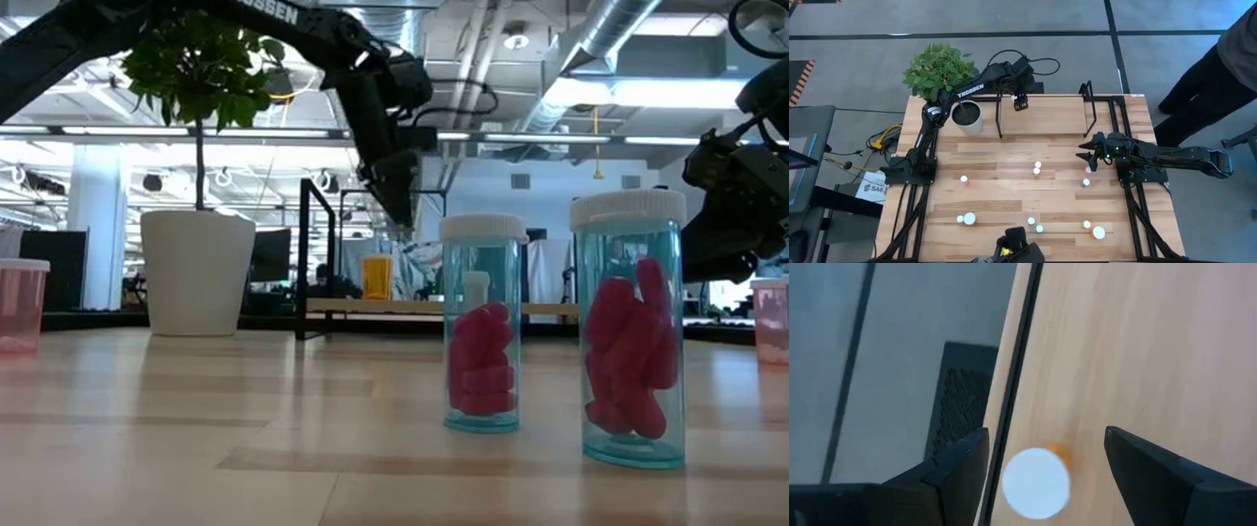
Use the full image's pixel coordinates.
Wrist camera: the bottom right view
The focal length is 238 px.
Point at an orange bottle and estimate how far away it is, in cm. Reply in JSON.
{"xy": [1038, 481], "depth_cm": 15.6}
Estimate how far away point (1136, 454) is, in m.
0.080
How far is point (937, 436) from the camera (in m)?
0.618
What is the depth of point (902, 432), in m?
1.338
